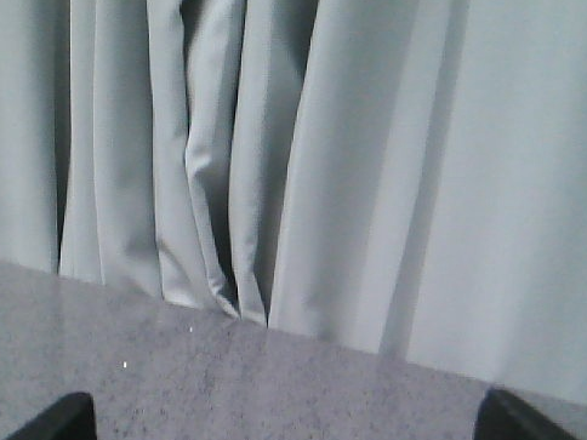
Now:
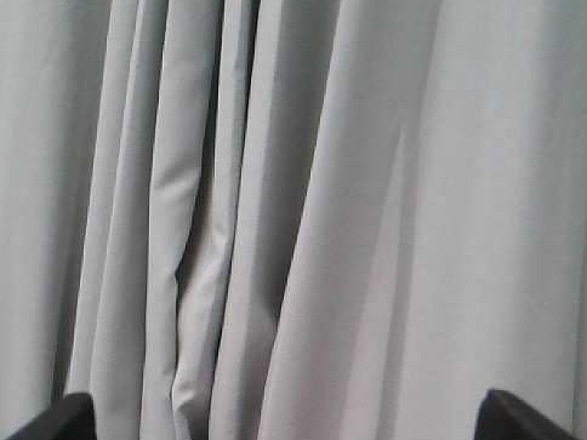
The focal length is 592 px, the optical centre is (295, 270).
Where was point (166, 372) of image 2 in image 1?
[178, 139]
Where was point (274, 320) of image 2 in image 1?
[300, 75]
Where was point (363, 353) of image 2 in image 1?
[404, 114]
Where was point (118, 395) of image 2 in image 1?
[126, 169]
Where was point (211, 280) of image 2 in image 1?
[224, 22]
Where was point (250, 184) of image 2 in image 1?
out of view
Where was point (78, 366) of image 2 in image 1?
[79, 137]
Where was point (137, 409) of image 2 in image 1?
[149, 186]
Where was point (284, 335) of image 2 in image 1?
[312, 89]
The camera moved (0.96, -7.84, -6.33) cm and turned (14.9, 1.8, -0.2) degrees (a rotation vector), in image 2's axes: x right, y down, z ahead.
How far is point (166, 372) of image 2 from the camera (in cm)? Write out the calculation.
Same point in image 1: (178, 139)
Lens distortion: small
Corrected for the turn = (178, 139) rotated by (-14.9, -1.8, 0.2) degrees = (162, 294)
Disparity in y = 294 - 372 = -78 px
Pixels from centre = 294 - 270 = 24 px
Depth = (focal length * move down - pixels from centre * move ahead) / disparity = (592 * (-7.84) - 24 * (-6.33)) / (-78) = (-4641.28 - (-151.92)) / (-78) = -4489.36 / (-78) = 57.6 cm
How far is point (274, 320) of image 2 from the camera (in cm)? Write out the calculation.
Same point in image 1: (300, 75)
Lens distortion: small
Corrected for the turn = (300, 75) rotated by (-14.9, -1.8, 0.2) degrees = (282, 236)
Disparity in y = 236 - 320 = -84 px
Pixels from centre = 236 - 270 = -34 px
Depth = (focal length * move down - pixels from centre * move ahead) / disparity = (592 * (-7.84) - (-34) * (-6.33)) / (-84) = (-4641.28 - 215.22) / (-84) = -4856.5 / (-84) = 57.8 cm
